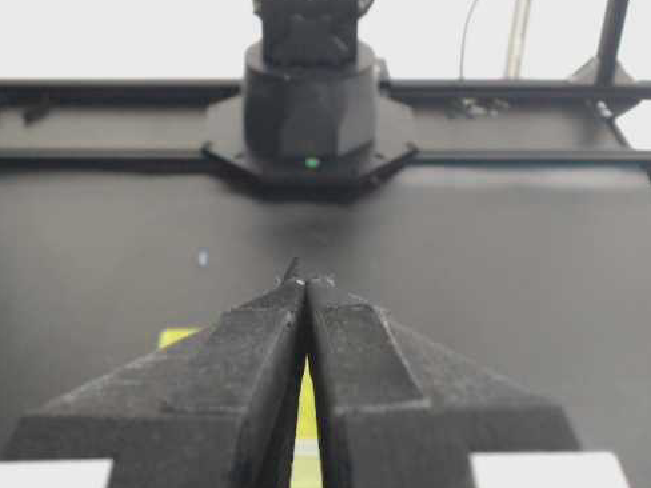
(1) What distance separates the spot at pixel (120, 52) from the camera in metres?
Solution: 1.303 m
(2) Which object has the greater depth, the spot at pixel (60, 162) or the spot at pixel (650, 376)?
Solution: the spot at pixel (60, 162)
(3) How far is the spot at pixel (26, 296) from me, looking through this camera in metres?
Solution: 0.613 m
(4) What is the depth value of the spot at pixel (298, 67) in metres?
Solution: 0.716 m
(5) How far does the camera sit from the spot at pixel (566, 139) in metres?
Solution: 0.866 m
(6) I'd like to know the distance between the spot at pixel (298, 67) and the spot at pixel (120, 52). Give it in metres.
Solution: 0.671 m
